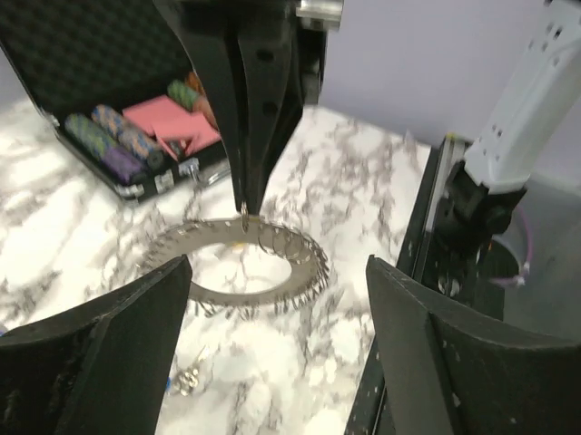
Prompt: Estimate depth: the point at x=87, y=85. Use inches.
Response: 23.1

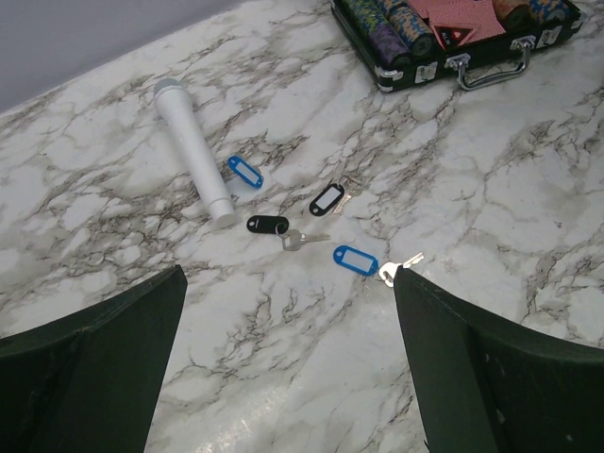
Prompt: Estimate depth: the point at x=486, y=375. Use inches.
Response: 3.0

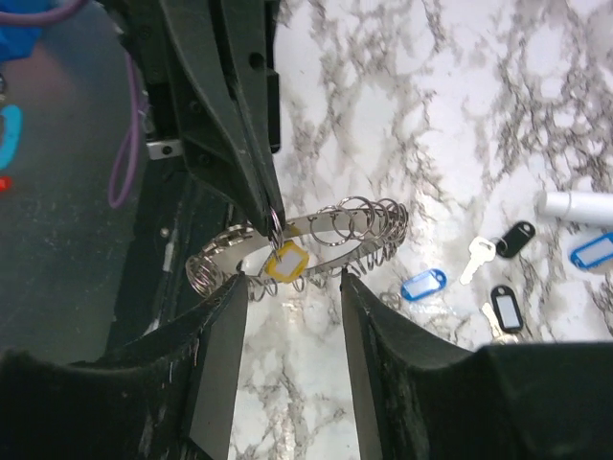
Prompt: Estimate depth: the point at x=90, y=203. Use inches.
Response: 20.1

